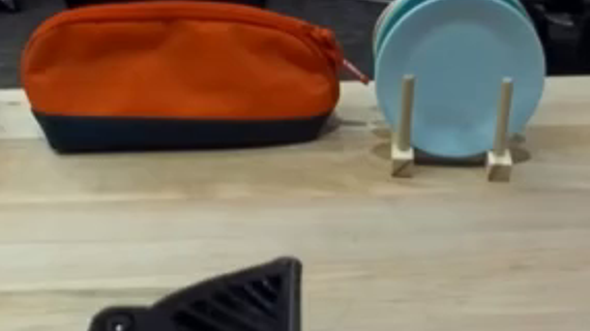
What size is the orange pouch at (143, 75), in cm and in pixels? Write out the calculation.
Real size ≈ 23.1 cm
Opposite edges: (23, 79), (336, 69)
Size in pixels = √((336 − 23)² + (79 − 69)²) = 313 px
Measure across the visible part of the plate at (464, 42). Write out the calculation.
Real size ≈ 11.1 cm
Opposite edges: (377, 74), (543, 74)
Size in pixels = 543 − 377 = 166 px
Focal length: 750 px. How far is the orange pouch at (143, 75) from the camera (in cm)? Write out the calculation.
Distance from the camera = focal length × real size / size in pixels = 750 × 23.1 / 313 = 55.4 cm
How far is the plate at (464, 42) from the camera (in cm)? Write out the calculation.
Distance from the camera = focal length × real size / size in pixels = 750 × 11.1 / 166 = 50.2 cm
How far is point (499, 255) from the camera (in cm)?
46.6
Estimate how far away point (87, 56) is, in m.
0.550
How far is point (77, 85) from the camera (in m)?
0.555
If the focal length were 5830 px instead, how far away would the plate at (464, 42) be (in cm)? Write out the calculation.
Distance from the camera = focal length × real size / size in pixels = 5830 × 11.1 / 166 = 389.8 cm
